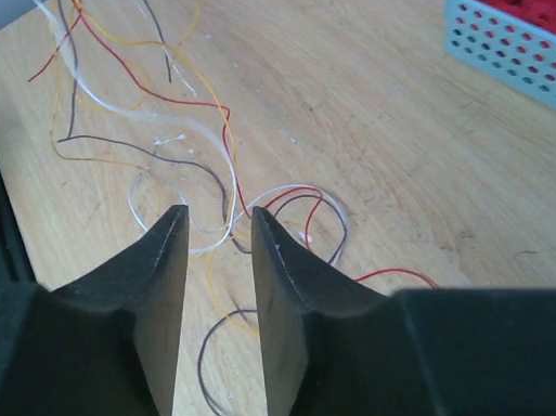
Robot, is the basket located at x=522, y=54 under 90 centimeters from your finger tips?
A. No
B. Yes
B.
